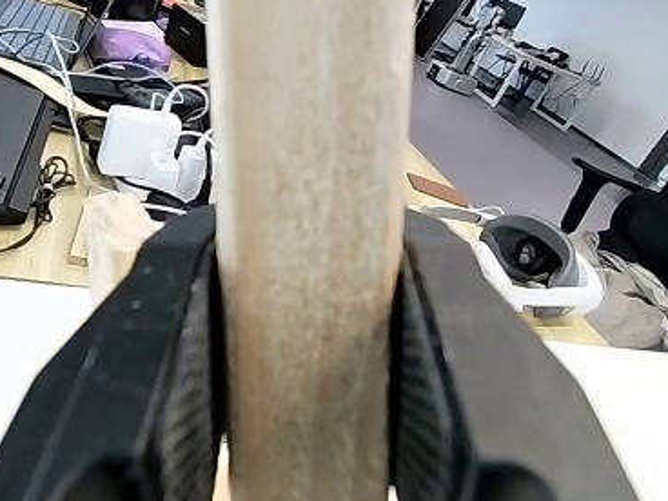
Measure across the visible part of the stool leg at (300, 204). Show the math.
Actual size ≈ 2.4 cm
Opposite edges: (216, 204), (403, 204)
Size in pixels = 403 - 216 = 187 px
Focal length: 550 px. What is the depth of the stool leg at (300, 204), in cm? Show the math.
Distance = focal length · actual size / size in pixels = 550 · 2.4 / 187 = 7.1 cm
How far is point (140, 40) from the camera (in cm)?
99.1
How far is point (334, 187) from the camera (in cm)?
6.7
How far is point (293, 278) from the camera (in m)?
0.069
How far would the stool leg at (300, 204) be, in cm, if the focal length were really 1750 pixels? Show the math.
Distance = focal length · actual size / size in pixels = 1750 · 2.4 / 187 = 22.5 cm
